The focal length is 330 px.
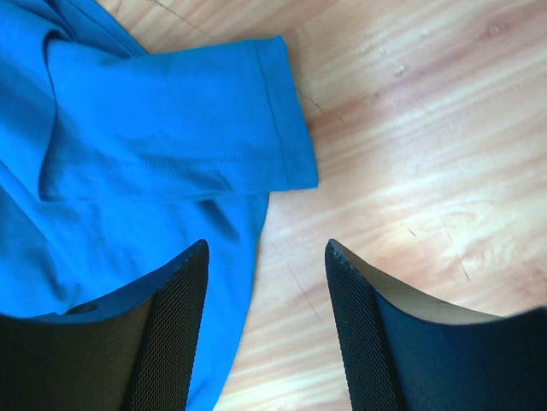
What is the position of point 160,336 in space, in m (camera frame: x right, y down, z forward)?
(-0.028, 0.034, 0.085)

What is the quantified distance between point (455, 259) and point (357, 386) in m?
0.118

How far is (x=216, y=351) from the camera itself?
0.778 feet

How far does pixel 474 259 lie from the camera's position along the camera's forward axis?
0.600 ft

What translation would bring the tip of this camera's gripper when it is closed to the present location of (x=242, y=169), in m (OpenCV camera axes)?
(-0.014, -0.039, 0.031)

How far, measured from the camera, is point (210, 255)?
205 millimetres

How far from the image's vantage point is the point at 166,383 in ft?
0.294

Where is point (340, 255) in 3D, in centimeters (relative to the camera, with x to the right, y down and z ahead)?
(2.6, 1.9, 12.3)

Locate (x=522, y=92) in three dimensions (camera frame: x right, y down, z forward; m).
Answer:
(0.116, -0.051, 0.149)

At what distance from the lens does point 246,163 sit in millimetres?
179

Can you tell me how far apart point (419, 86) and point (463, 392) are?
14.2 centimetres

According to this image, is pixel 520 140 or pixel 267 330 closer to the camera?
pixel 520 140

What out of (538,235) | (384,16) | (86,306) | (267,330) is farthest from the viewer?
(267,330)

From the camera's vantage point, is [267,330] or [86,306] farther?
[267,330]

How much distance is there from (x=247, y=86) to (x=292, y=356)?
0.183 meters

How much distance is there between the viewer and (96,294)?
226 millimetres

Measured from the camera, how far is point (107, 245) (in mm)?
214

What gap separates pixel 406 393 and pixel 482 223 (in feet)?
0.455

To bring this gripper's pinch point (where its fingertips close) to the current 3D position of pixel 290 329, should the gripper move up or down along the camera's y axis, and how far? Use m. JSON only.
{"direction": "down", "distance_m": 0.065}

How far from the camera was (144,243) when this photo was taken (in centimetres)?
21.1

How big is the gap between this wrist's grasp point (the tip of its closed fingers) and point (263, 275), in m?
0.069

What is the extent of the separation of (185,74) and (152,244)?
10.8cm

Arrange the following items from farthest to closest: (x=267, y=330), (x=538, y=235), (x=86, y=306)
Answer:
(x=267, y=330), (x=538, y=235), (x=86, y=306)

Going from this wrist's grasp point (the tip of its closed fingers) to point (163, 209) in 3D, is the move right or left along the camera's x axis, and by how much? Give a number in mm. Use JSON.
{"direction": "left", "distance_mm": 63}

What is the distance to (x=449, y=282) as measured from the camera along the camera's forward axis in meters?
0.191

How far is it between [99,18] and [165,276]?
0.490 feet

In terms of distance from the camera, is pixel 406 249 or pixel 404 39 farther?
pixel 406 249
